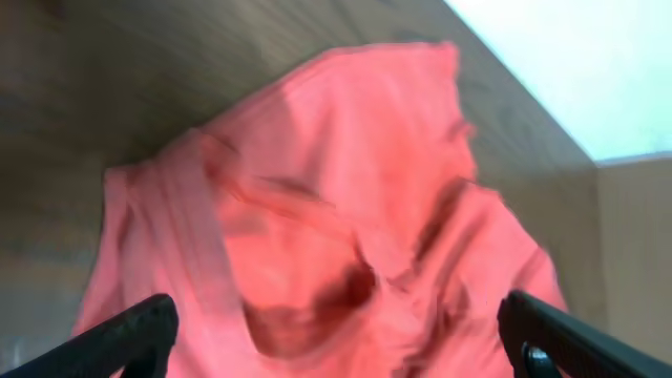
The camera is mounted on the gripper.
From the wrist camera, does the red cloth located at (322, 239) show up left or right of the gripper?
left
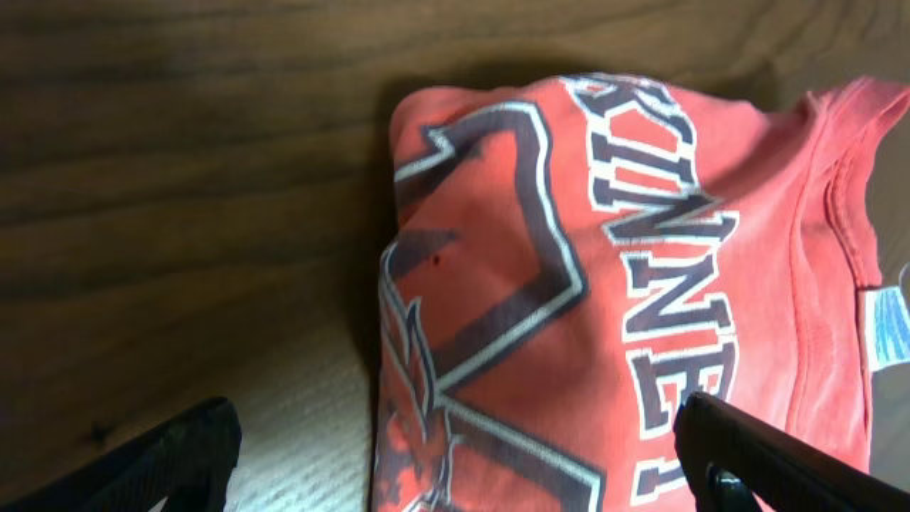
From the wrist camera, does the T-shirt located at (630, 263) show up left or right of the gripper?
right
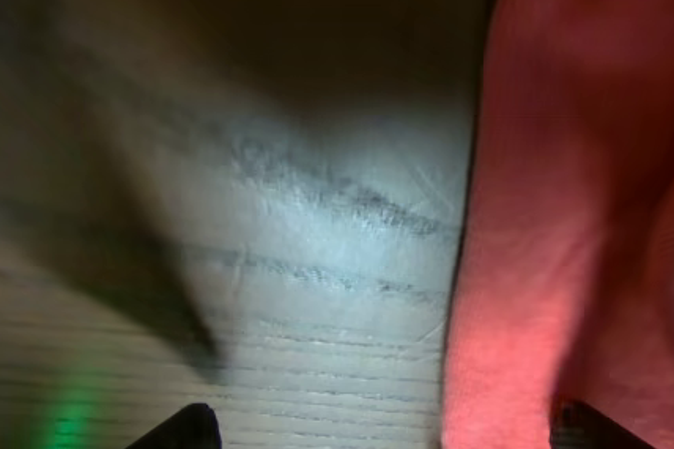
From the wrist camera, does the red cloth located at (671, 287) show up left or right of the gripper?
right
